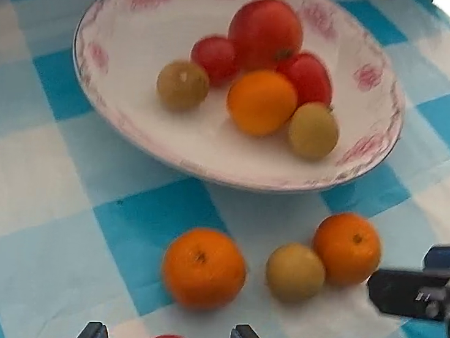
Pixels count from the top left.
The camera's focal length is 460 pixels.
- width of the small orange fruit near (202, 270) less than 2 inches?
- Yes.
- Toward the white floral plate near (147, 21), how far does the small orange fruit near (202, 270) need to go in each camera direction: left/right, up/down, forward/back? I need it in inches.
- Left by 1.0 inches, then up by 5.6 inches, then forward by 3.3 inches.
